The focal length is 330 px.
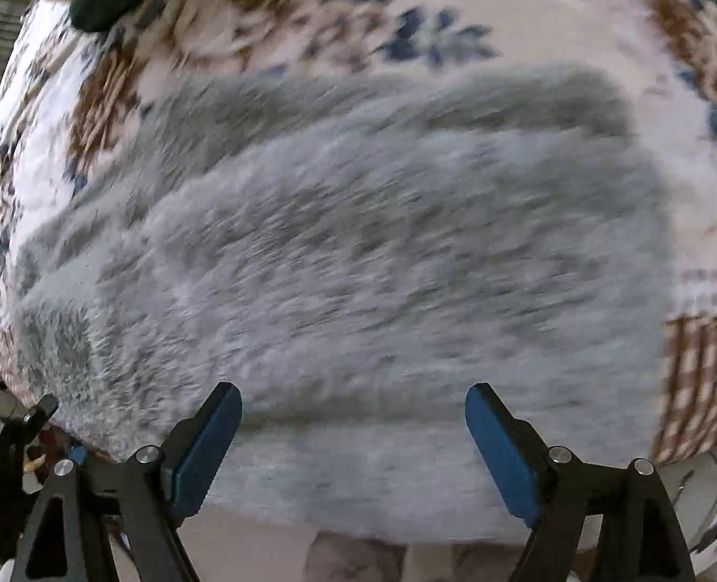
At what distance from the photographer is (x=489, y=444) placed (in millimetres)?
89

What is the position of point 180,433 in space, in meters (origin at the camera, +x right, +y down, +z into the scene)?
(-0.052, 0.041, 0.078)

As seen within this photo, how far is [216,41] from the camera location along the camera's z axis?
19.3 cm

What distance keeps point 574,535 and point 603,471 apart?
2.9cm

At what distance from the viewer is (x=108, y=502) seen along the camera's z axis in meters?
0.05

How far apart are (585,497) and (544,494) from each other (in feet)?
0.04

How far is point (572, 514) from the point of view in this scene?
4.7 cm

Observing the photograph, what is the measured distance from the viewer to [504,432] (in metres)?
0.08

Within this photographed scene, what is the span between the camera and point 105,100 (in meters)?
0.23

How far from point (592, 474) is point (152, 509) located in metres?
0.11

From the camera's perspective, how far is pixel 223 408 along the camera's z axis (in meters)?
0.10

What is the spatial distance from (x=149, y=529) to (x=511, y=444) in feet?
0.30

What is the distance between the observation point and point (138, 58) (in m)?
0.21

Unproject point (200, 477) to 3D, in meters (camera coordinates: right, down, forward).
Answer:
(-0.044, 0.052, 0.072)

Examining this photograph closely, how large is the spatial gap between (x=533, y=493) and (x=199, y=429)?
3.64 inches

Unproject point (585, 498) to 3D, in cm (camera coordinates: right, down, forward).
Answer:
(5.4, 4.8, 5.1)

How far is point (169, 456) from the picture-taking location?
6.7 cm
